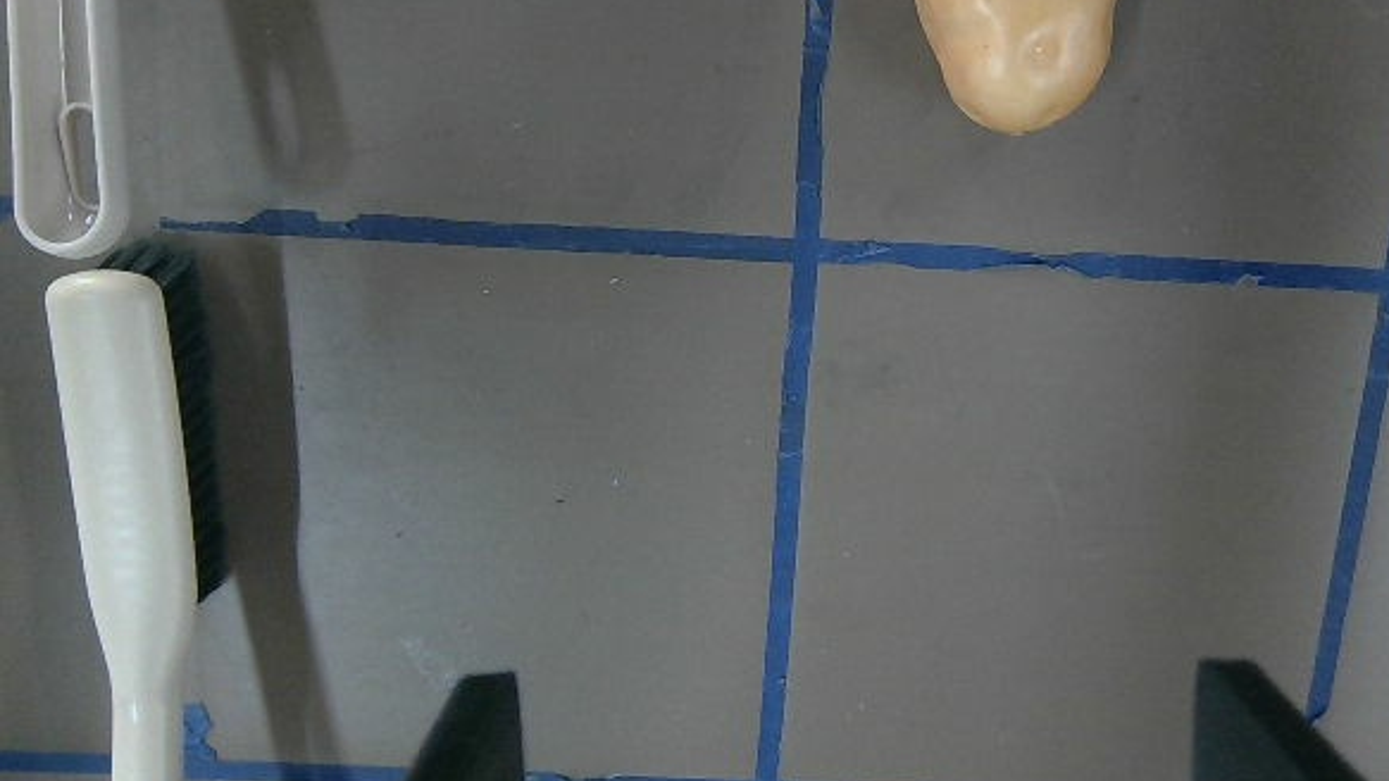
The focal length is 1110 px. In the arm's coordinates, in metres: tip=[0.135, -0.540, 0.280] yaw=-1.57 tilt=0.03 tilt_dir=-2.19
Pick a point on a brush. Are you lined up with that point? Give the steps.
Brush: at (125, 322)
Going straight down, the gripper lands at: (780, 346)
Error right in the picture ≈ -0.228 m
Error up in the picture ≈ 0.023 m
Picture right, in the arm's axes = (cos(yaw), sin(yaw)) = (cos(-1.57), sin(-1.57)) = (0.001, -1.000)
Picture up, in the arm's axes = (-sin(yaw), cos(yaw)) = (1.000, 0.001)
Move = error right * picture right + error up * picture up = -0.228 * (0.001, -1.000) + 0.023 * (1.000, 0.001) = (0.023, 0.228) m
Target = tip + move = (0.135, -0.540) + (0.023, 0.228) = (0.158, -0.312) m
Length of the move = sqrt(0.023^2 + 0.228^2) = 0.229 m
Lined up (within 0.02 m)? 0.229 >= 0.02, so no
